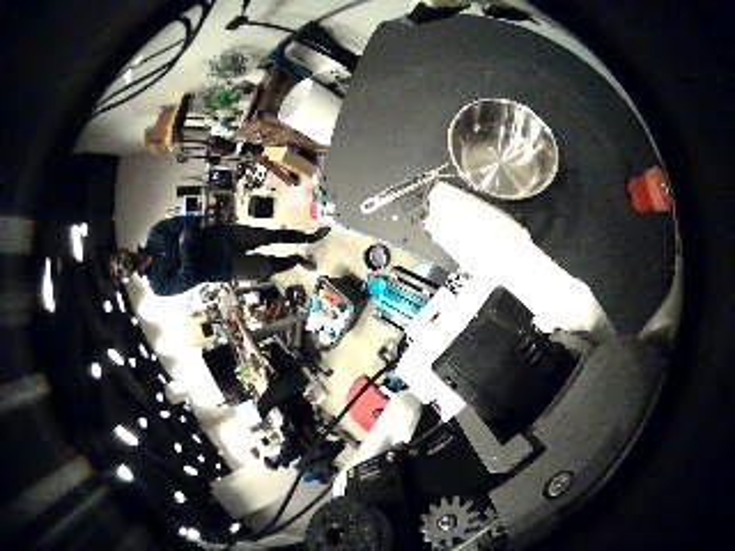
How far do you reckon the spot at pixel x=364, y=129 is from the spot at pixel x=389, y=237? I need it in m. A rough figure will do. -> 0.33
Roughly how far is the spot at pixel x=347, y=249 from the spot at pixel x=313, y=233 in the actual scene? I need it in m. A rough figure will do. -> 0.53
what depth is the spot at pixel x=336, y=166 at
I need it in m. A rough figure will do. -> 0.49
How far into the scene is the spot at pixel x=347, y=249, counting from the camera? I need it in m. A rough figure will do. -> 1.69
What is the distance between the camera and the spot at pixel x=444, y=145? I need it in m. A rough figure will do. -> 0.32
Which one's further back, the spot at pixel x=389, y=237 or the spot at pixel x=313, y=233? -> spot at pixel x=313, y=233
